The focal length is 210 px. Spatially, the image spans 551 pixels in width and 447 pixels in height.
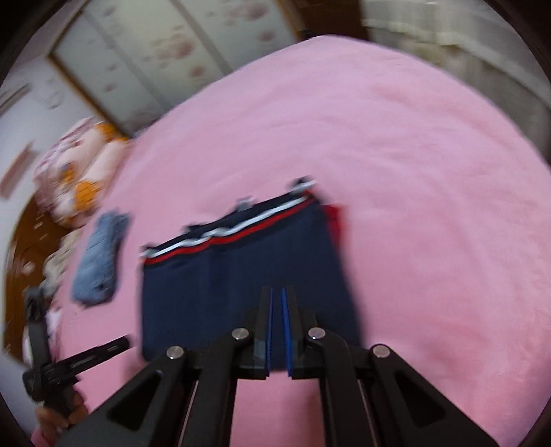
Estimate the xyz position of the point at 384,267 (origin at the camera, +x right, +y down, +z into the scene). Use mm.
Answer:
(98, 28, 172)

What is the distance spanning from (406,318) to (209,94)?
1136 millimetres

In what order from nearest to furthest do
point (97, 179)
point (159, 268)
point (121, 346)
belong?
1. point (121, 346)
2. point (159, 268)
3. point (97, 179)

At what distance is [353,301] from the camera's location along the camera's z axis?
16.7cm

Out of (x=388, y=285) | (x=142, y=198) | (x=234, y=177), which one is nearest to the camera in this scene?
(x=388, y=285)

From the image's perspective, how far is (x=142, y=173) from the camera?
65.6 centimetres

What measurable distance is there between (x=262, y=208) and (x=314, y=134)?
15.7 cm

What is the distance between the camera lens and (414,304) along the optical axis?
14.4cm

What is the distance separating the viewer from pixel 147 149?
0.833m

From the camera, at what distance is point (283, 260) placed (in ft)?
0.693

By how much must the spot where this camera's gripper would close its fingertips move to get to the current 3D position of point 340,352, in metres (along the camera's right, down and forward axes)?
(0.021, 0.003, -0.067)

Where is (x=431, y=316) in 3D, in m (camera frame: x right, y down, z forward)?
(0.130, 0.067, 0.132)

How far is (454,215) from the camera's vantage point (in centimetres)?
15.4

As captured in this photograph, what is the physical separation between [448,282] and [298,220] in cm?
16.5

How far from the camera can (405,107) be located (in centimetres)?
24.9

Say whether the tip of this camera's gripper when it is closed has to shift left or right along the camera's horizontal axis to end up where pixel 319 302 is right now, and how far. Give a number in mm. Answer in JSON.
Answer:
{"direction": "right", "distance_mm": 37}

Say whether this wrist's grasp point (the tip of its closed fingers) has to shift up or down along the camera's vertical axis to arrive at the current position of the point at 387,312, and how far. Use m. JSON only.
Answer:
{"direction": "down", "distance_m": 0.028}

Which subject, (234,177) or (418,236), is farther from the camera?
(234,177)

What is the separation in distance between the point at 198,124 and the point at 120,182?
0.550 metres

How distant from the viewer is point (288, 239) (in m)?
0.221

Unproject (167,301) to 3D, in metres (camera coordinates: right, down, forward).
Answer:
(-0.150, 0.090, 0.255)

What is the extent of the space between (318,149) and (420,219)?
17.8cm

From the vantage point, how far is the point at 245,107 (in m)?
0.504

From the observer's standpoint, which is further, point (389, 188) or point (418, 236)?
point (389, 188)

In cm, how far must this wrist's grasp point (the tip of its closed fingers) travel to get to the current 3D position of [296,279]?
6.8

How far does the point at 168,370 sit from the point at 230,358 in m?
0.022

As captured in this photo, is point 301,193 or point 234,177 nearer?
point 301,193
